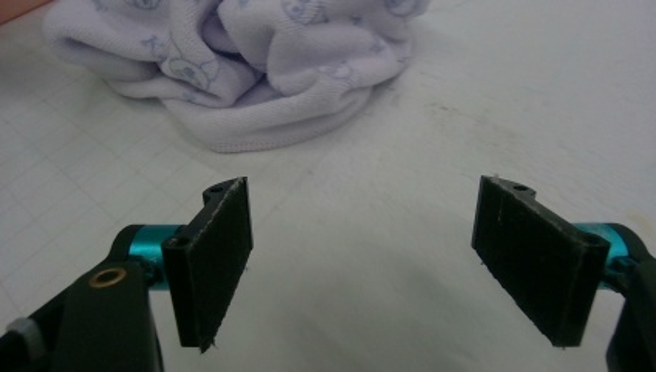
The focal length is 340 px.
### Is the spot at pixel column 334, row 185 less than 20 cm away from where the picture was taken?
yes

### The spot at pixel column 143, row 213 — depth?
Around 15.9 cm.

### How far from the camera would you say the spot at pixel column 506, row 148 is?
15.6 cm, roughly.

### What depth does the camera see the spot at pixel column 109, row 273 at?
6.3 cm or so.

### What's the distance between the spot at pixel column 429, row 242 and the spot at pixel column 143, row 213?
Around 13.1 cm, point to point.

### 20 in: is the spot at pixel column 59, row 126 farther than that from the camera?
no

